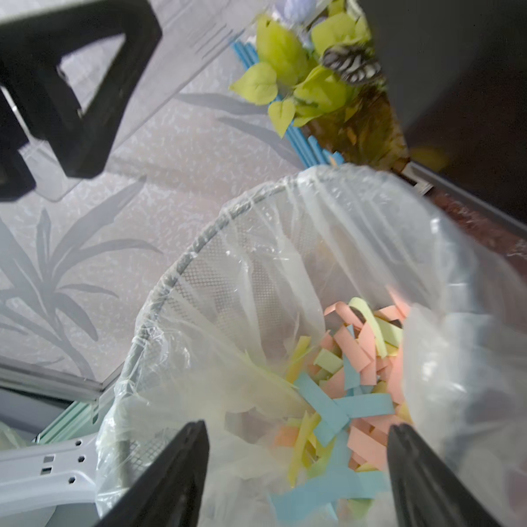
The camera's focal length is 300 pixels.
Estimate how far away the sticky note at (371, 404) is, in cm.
30.0
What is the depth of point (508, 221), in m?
0.220
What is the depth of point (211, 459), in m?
0.214
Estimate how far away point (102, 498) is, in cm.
16.4
